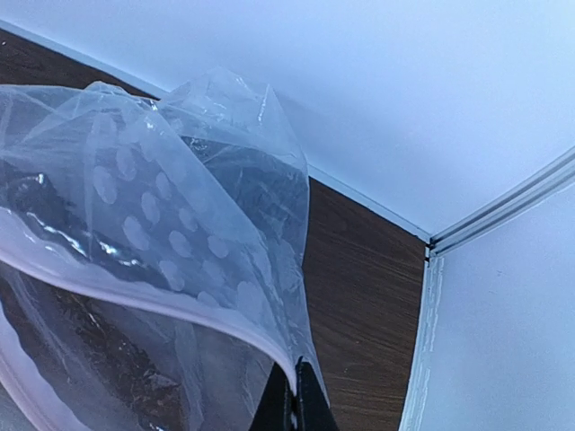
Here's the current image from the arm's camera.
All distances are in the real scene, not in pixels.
How far do you reckon the spot at [404, 57] is from the spot at [471, 86]? Reply in plain English. Somewhere around 3.6 inches.
Distance from camera to the spot at [471, 86]: does it exceed 5 inches? yep
the depth at the spot at [392, 42]? Reply in plain English. I'd estimate 11.8 inches.
